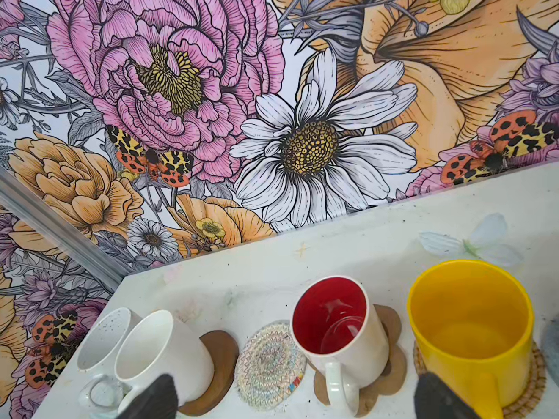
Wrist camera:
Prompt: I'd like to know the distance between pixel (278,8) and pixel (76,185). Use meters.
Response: Approximately 0.537 m.

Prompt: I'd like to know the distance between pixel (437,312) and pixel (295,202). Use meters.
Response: Approximately 0.326 m.

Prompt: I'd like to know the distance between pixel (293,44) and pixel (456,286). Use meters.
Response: Approximately 0.329 m.

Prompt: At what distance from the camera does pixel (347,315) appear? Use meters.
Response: Approximately 0.327 m.

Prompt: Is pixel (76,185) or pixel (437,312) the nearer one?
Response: Pixel (437,312).

